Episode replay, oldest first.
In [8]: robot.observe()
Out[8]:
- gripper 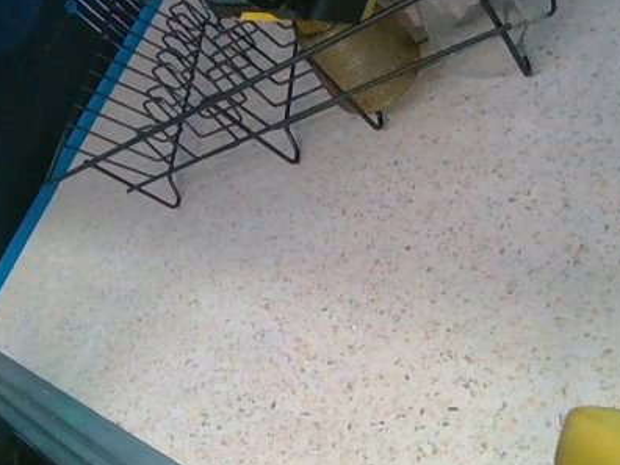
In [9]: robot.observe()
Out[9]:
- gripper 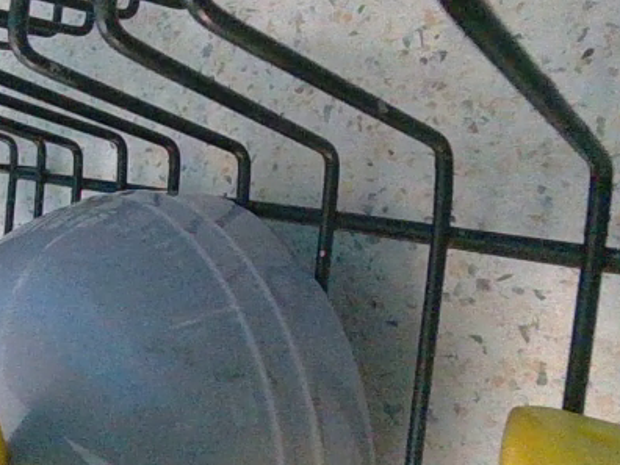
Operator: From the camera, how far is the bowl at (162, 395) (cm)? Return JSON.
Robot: {"value_cm": 8.7}
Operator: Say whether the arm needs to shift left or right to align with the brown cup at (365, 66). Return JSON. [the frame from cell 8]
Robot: {"value": "right"}
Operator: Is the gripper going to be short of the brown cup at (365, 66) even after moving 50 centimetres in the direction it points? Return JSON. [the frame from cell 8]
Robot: {"value": false}
